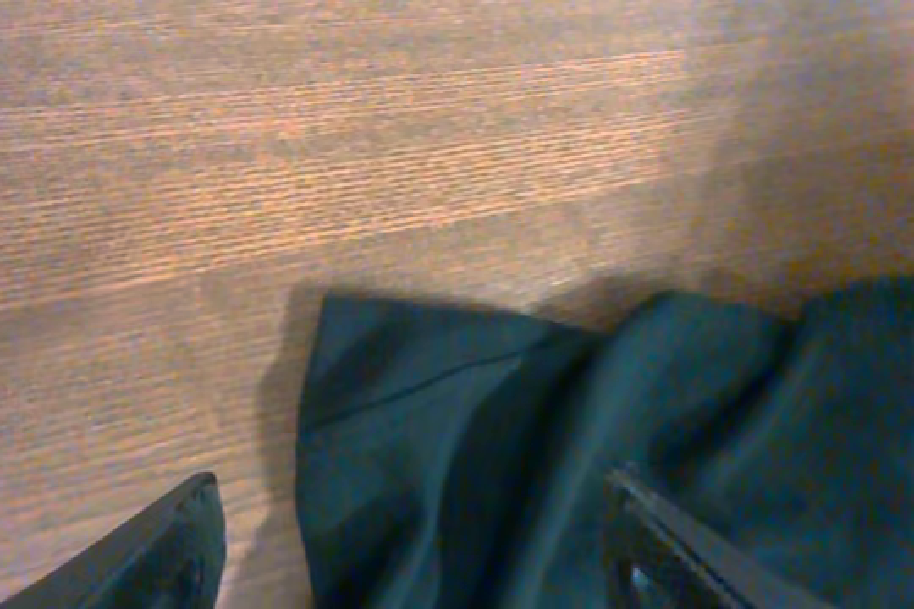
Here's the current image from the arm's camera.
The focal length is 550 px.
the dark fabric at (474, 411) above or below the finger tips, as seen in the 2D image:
above
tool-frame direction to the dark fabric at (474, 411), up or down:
down
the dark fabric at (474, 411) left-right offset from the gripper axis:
2.2 cm to the right
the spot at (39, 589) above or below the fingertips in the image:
below
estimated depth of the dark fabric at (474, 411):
19.6 cm
